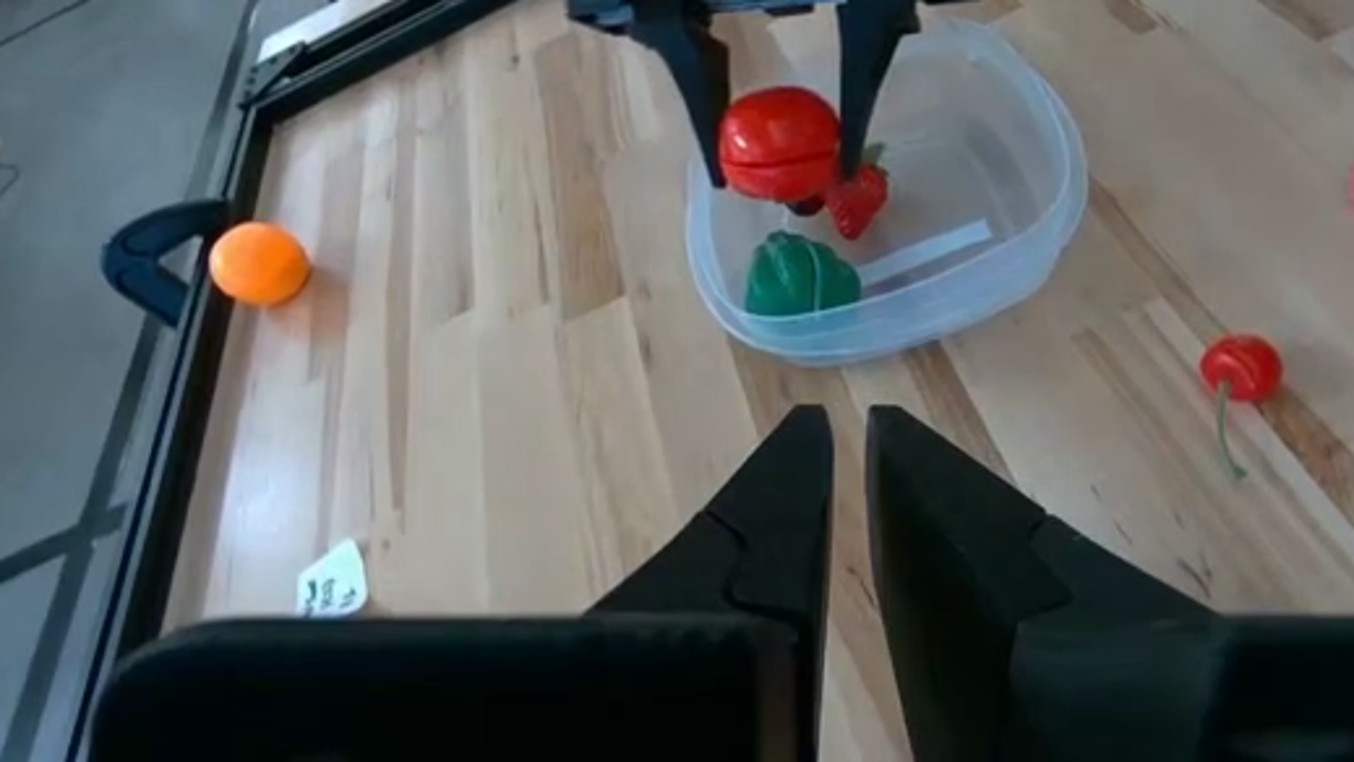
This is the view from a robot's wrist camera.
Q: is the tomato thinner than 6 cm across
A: Yep.
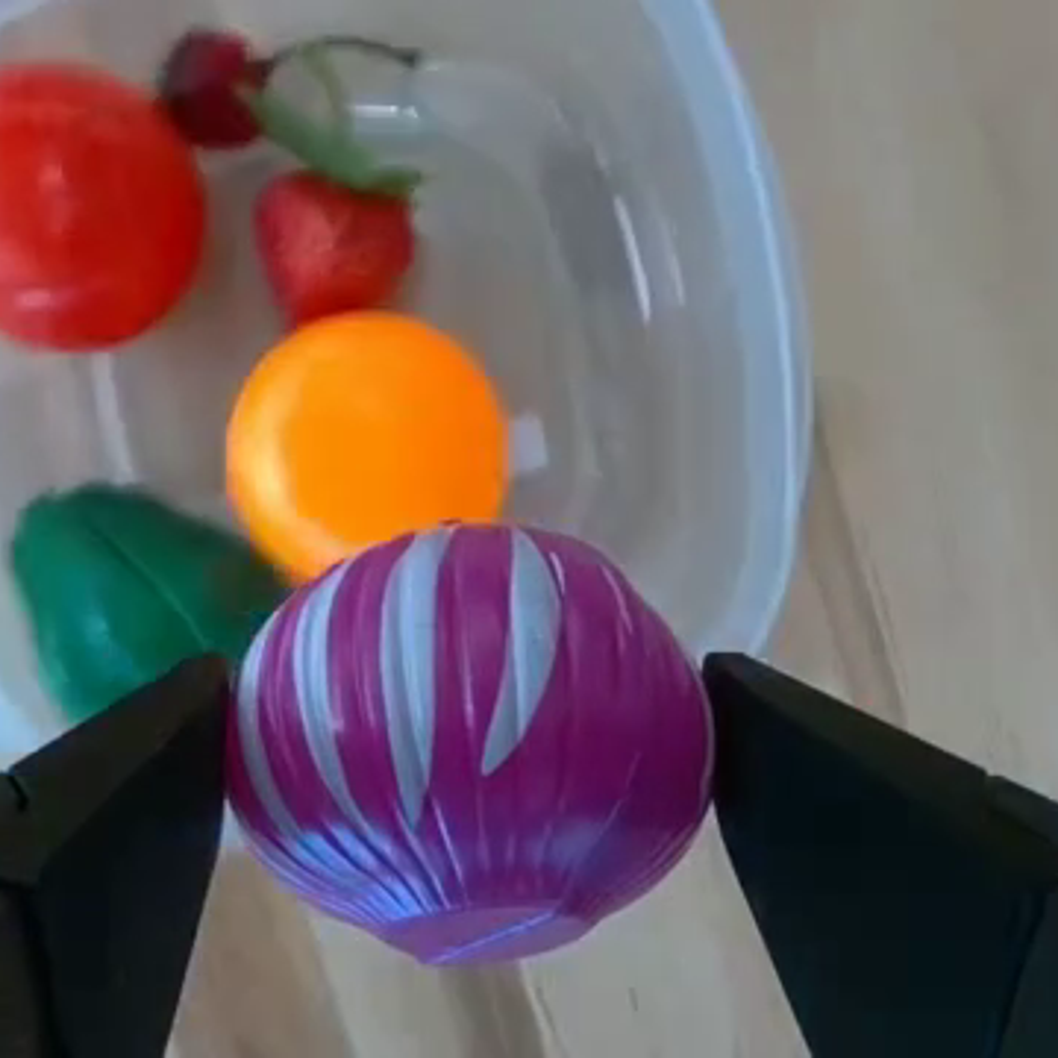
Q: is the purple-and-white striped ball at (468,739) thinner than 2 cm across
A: Nope.
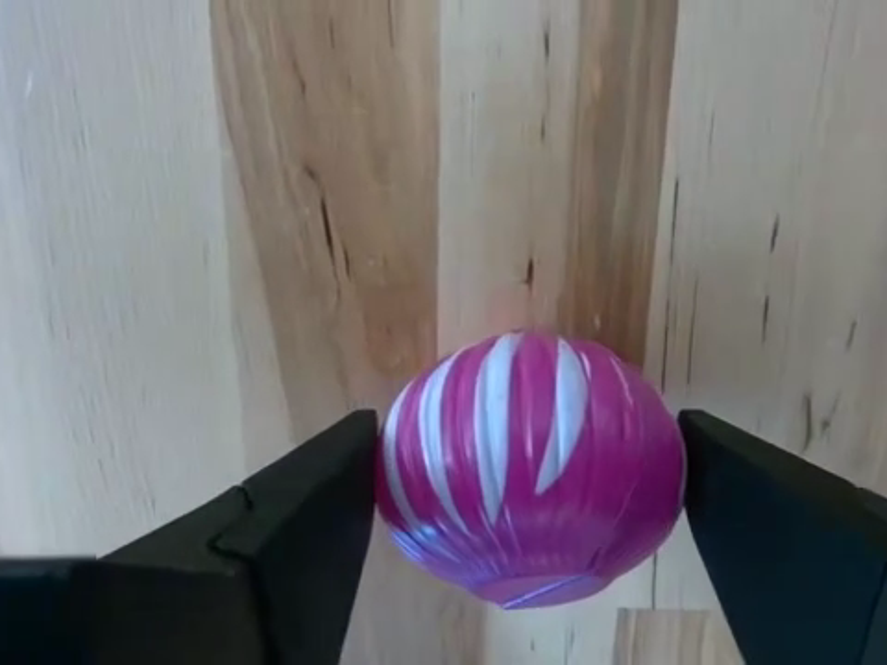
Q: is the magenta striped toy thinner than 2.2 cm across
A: Nope.
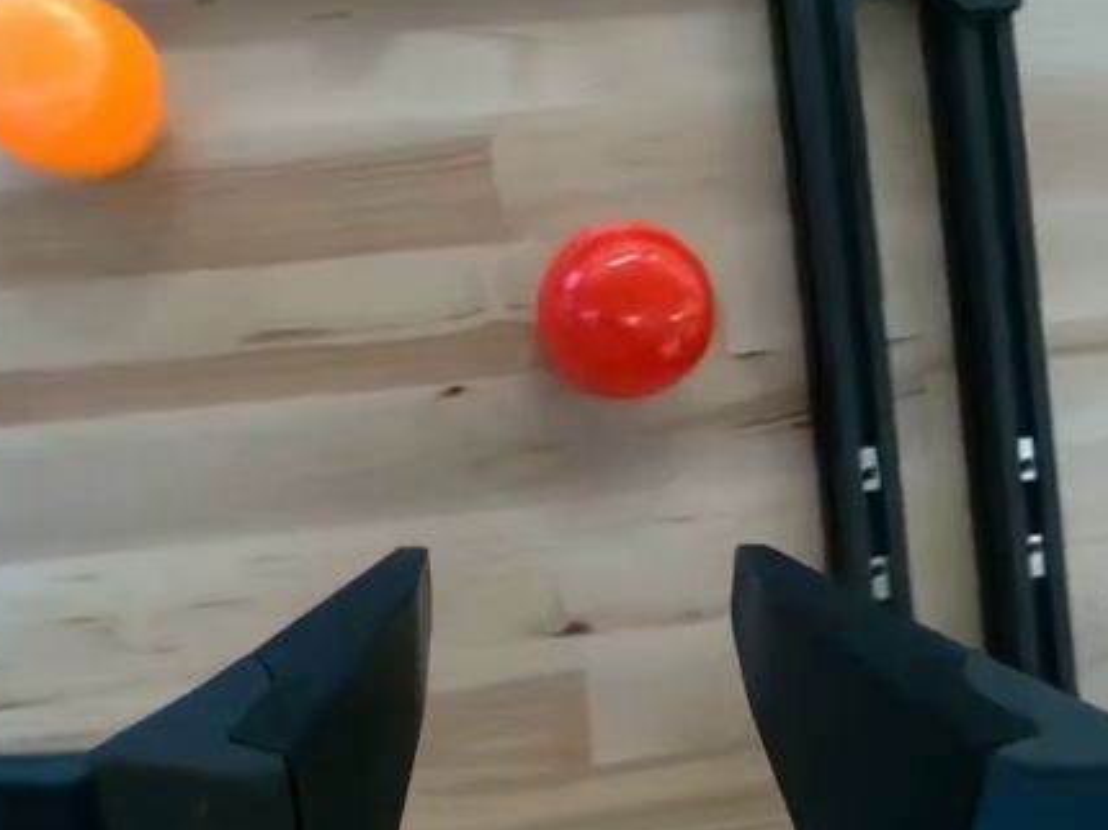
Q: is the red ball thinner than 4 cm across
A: Nope.
